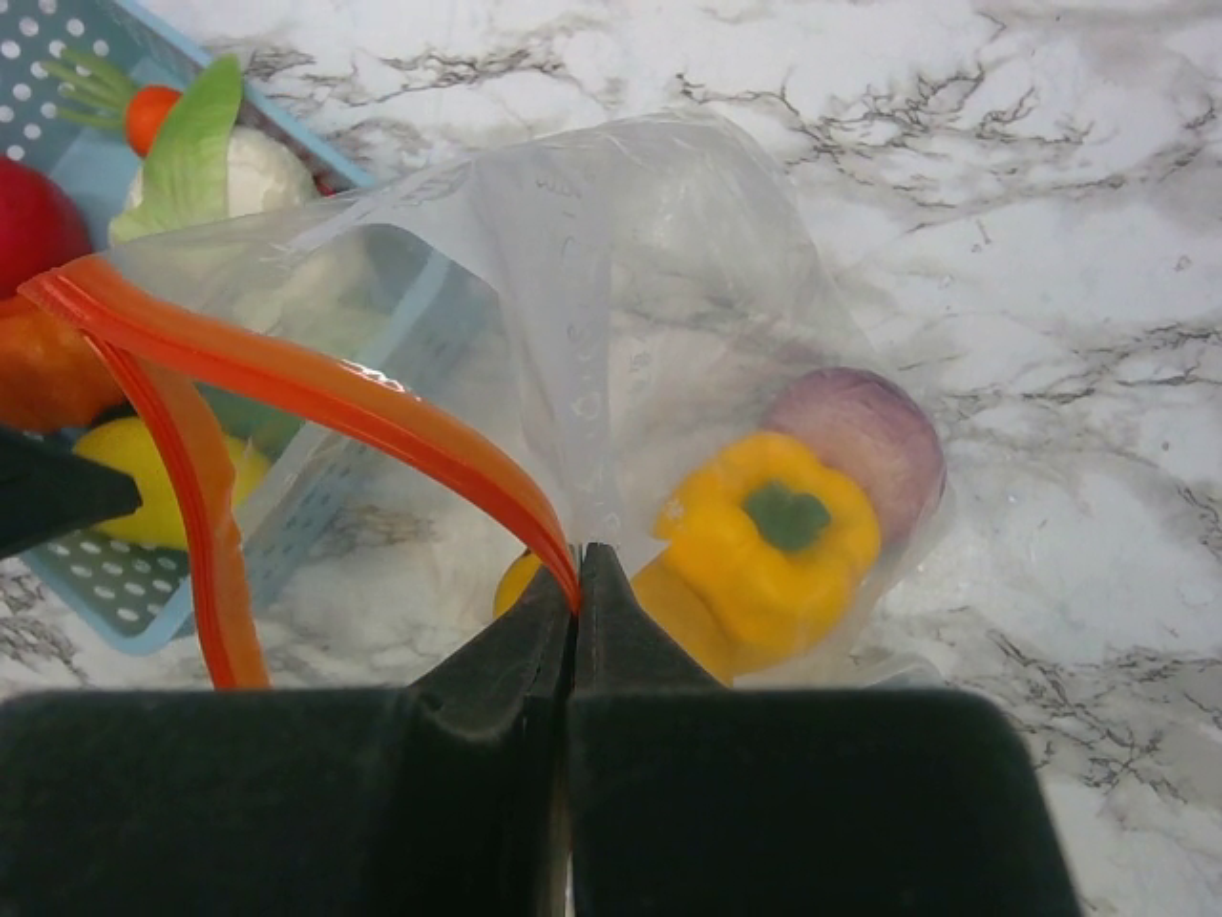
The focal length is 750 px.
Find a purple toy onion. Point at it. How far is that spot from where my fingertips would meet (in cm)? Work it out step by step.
Where the fingertips would meet: at (585, 561), depth ≈ 14.9 cm
Purple toy onion: at (860, 421), depth ≈ 28.0 cm
Ahead = object depth − fingertip depth = 28.0 − 14.9 = 13.1 cm
Right of the fingertips ≈ 9.7 cm
Down from the fingertips ≈ -3.5 cm
Straight-line distance = √(ahead² + right² + down²) = √(13.1² + 9.7² + (-3.5)²) = 16.7 cm
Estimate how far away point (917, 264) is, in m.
0.353
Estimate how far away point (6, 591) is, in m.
0.395
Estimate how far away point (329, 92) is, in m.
0.410
